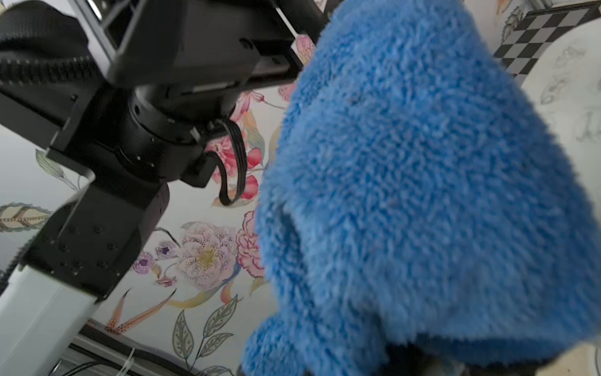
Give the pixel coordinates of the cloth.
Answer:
[427,176]

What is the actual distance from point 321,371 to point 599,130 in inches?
6.90

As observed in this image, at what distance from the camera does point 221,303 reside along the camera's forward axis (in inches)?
27.87

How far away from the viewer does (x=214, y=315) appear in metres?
0.71

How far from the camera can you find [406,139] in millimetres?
67

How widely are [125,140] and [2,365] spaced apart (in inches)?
5.91

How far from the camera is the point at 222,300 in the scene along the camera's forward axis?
706 millimetres

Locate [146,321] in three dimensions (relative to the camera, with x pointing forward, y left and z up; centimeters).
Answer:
(69.1, 27.1, -22.1)

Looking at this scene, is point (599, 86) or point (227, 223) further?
point (227, 223)

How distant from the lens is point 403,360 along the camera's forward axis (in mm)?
71

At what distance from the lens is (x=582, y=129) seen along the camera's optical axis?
15.1cm

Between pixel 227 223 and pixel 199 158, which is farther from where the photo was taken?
pixel 227 223

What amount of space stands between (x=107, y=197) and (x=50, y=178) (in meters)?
0.43

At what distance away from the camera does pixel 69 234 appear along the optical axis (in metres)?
0.23

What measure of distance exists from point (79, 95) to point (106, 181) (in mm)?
51

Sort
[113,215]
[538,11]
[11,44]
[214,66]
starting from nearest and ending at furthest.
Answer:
[214,66], [11,44], [113,215], [538,11]

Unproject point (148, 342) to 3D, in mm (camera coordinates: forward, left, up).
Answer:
(701, 269, -258)

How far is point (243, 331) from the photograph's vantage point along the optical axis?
73.3cm
